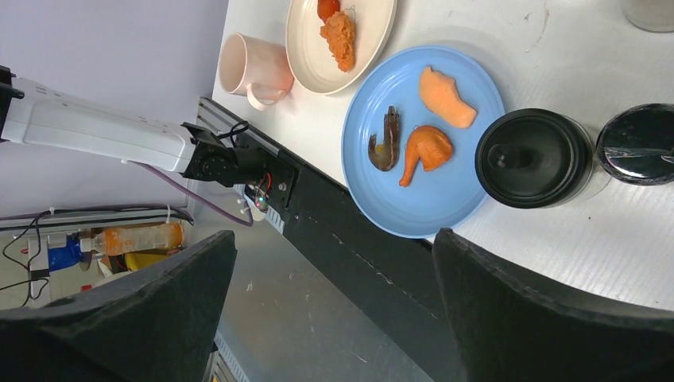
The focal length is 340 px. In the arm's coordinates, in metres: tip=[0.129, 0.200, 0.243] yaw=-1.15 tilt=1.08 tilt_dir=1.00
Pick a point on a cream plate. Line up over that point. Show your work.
Cream plate: at (316, 73)
Spot straight below the gripper: (520, 204)
Offset right in the image ≈ -0.276 m
Offset up in the image ≈ 0.175 m
Image right, in the arm's axes = (cos(yaw), sin(yaw)) = (cos(-1.15), sin(-1.15)) = (0.408, -0.913)
Image up, in the arm's axes = (-sin(yaw), cos(yaw)) = (0.913, 0.408)
Move = offset right × image right + offset up × image up = -0.276 × (0.408, -0.913) + 0.175 × (0.913, 0.408) = (0.047, 0.323) m
Target = tip + move = (0.129, 0.200) + (0.047, 0.323) = (0.176, 0.523) m
Length of the move = √(0.047² + 0.323²) = 0.326 m
Lined up before the move (within 0.02 m)? 0.326 ≥ 0.02, so no
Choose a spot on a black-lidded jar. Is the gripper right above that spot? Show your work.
Black-lidded jar: at (536, 165)
Spot straight below the gripper: (520, 204)
Offset right in the image ≈ 0.044 m
Offset up in the image ≈ 0.033 m
Image right, in the arm's axes = (cos(yaw), sin(yaw)) = (cos(-1.15), sin(-1.15)) = (0.408, -0.913)
Image up, in the arm's axes = (-sin(yaw), cos(yaw)) = (0.913, 0.408)
Move = offset right × image right + offset up × image up = 0.044 × (0.408, -0.913) + 0.033 × (0.913, 0.408) = (0.048, -0.027) m
Target = tip + move = (0.129, 0.200) + (0.048, -0.027) = (0.177, 0.173) m
Length of the move = √(0.048² + (-0.027)²) = 0.055 m
Lined up (within 0.02 m)? 0.055 ≥ 0.02, so no
